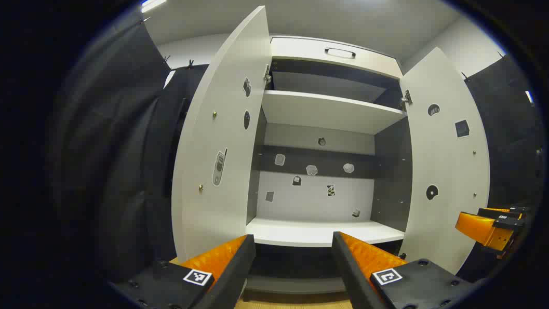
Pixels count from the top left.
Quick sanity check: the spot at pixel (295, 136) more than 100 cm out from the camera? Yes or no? no
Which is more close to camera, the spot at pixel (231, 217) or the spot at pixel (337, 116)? the spot at pixel (231, 217)
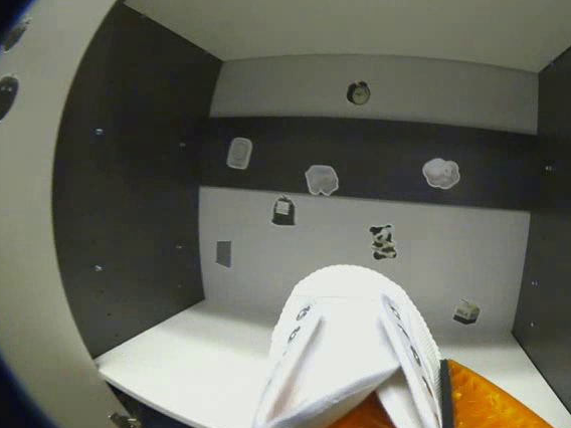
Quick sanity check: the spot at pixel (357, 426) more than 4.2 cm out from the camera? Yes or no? yes
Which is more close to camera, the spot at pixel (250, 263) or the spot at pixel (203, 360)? the spot at pixel (203, 360)
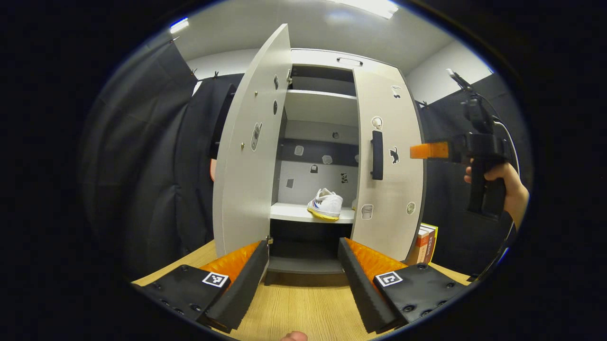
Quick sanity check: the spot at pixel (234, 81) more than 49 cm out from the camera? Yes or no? yes
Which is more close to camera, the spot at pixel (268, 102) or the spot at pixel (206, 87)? the spot at pixel (268, 102)
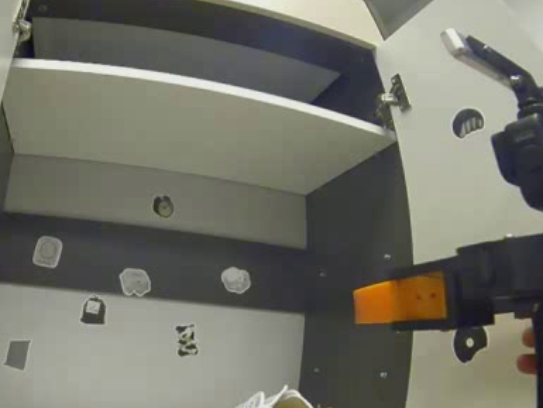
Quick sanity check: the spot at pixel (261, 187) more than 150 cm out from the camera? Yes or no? no
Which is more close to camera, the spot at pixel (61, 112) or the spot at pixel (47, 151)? the spot at pixel (61, 112)
